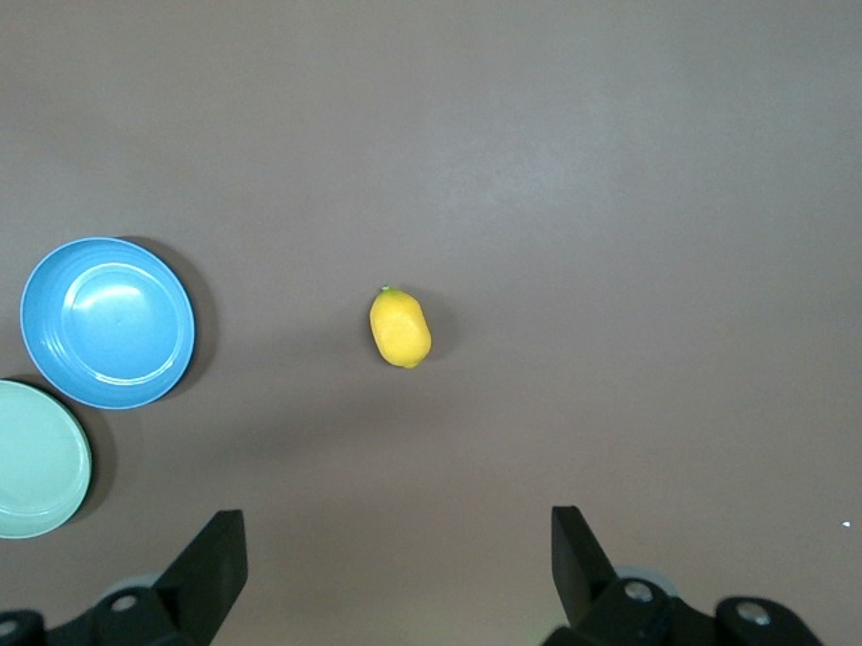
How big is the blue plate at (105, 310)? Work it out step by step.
Physical size ≈ 19.2 cm
Opposite edges: (22, 323), (193, 323)
Size in pixels = 193 - 22 = 171 px
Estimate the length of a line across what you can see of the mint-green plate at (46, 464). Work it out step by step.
Physical size ≈ 16.9 cm
Opposite edges: (45, 395), (45, 532)
Size in pixels = 532 - 395 = 137 px
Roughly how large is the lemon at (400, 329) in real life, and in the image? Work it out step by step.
Physical size ≈ 9.0 cm
Opposite edges: (385, 287), (413, 366)
Size in pixels = sqrt((413 - 385)^2 + (366 - 287)^2) = 84 px
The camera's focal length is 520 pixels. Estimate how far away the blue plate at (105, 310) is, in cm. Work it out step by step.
Depth = focal length * physical size / size in pixels = 520 * 19.2 / 171 = 58.4 cm
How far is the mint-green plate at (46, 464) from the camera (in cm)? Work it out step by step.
Depth = focal length * physical size / size in pixels = 520 * 16.9 / 137 = 64.1 cm
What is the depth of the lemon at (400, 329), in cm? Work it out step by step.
Depth = focal length * physical size / size in pixels = 520 * 9.0 / 84 = 55.7 cm
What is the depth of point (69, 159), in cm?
57.9
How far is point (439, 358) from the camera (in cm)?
60.8
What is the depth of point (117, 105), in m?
0.569
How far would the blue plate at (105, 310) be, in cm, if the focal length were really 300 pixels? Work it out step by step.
Depth = focal length * physical size / size in pixels = 300 * 19.2 / 171 = 33.7 cm
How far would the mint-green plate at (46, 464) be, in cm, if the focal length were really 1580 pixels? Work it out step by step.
Depth = focal length * physical size / size in pixels = 1580 * 16.9 / 137 = 194.9 cm
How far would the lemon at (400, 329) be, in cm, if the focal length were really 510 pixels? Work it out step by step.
Depth = focal length * physical size / size in pixels = 510 * 9.0 / 84 = 54.6 cm
